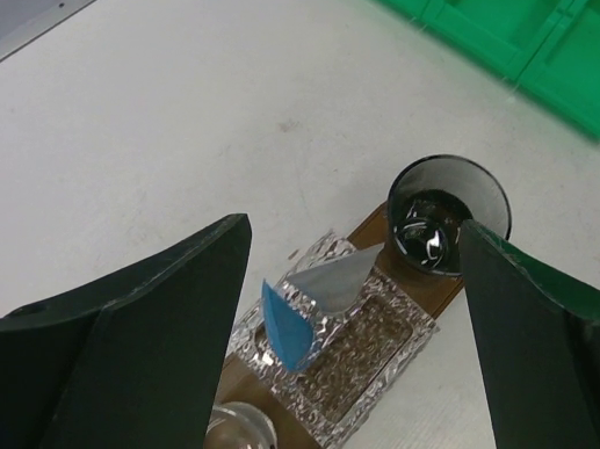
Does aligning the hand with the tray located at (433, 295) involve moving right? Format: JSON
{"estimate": true}

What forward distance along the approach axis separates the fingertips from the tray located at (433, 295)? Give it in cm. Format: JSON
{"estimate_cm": 8.4}

